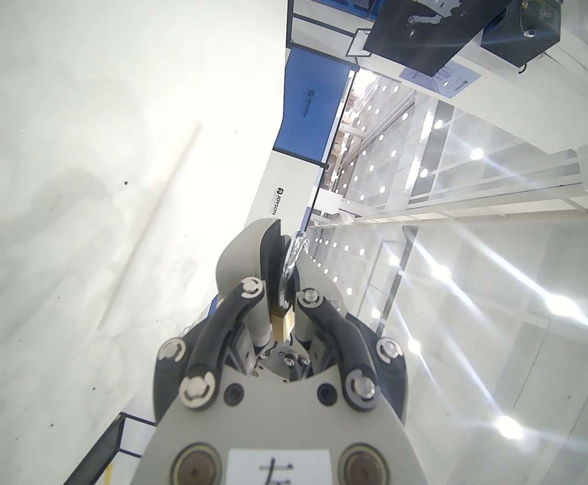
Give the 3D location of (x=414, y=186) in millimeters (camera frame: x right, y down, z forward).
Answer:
(3722, -1614, 6276)

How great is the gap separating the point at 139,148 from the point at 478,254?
6374 millimetres

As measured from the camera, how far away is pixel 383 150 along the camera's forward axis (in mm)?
7450

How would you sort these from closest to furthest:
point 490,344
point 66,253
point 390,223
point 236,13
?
point 66,253 < point 236,13 < point 490,344 < point 390,223

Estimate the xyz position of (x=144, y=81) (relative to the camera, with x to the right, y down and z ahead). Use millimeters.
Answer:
(-81, -92, 119)

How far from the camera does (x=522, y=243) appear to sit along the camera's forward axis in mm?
4041

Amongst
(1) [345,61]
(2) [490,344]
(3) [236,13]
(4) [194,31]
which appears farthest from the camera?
(2) [490,344]

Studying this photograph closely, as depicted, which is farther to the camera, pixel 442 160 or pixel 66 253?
pixel 442 160

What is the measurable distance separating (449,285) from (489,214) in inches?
72.23

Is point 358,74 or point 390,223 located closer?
point 358,74

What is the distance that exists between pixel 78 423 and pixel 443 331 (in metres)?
6.661

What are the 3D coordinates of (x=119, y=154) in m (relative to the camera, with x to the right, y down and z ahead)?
(-0.097, -0.051, 0.124)

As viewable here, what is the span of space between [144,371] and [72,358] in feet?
0.608

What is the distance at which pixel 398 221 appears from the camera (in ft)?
22.352

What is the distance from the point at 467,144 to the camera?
4981mm

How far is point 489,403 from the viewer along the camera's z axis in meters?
3.996

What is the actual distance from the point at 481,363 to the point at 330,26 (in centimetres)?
641.1

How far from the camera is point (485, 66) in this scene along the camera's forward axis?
2.145 metres

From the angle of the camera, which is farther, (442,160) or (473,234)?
(442,160)

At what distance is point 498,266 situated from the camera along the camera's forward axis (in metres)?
4.336

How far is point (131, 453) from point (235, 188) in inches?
112.80

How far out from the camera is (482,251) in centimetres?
467.2

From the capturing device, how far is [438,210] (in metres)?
5.457
